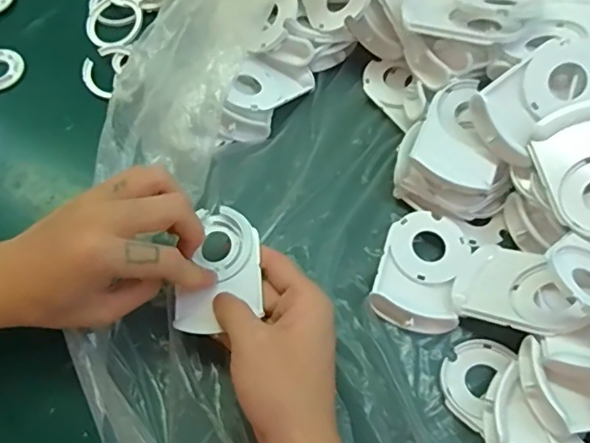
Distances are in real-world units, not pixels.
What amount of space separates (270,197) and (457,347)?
0.546 ft

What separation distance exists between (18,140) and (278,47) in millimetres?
223

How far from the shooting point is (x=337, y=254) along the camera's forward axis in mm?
397

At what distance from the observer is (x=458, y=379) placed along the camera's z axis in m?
0.361

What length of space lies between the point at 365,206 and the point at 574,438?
197 millimetres

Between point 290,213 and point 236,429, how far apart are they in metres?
0.156

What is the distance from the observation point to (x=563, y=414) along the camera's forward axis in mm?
312

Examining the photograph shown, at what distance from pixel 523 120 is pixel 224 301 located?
0.227 meters

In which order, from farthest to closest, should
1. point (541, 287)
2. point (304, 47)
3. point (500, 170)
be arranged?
1. point (304, 47)
2. point (500, 170)
3. point (541, 287)

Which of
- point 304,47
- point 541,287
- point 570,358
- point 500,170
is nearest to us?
point 570,358

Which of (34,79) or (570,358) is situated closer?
(570,358)

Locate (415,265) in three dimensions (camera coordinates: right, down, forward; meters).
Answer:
(0.082, 0.030, 0.386)

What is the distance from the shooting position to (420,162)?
0.389 metres

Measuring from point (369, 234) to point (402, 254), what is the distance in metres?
0.033

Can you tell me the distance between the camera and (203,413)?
0.320 metres

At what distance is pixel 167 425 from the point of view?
1.108 ft

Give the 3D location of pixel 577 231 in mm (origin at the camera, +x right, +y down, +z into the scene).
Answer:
(170, 7, 352)

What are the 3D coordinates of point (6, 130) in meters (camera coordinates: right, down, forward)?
(-0.238, -0.075, 0.448)

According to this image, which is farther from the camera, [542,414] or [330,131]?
[330,131]

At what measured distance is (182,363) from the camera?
1.109ft

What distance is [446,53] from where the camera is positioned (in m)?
0.428

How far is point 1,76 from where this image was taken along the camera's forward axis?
0.468 m

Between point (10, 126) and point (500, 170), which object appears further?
point (10, 126)
